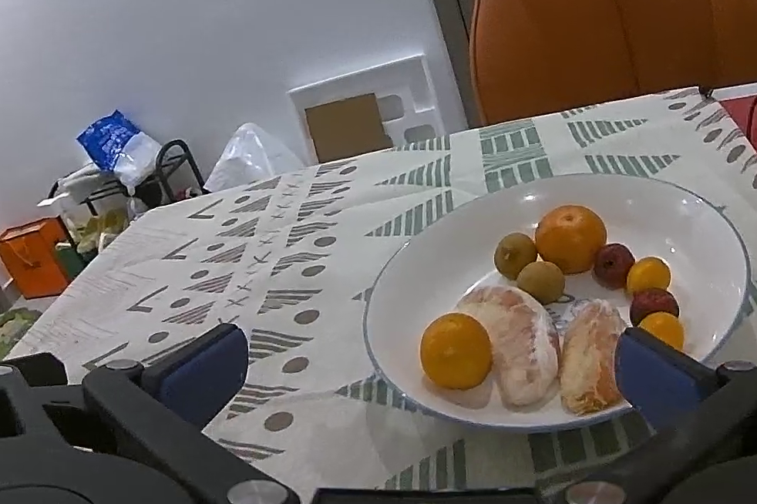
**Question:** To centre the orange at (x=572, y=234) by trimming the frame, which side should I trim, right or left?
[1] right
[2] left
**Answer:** 2

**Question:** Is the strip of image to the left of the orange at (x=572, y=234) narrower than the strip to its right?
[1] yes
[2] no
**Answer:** 2

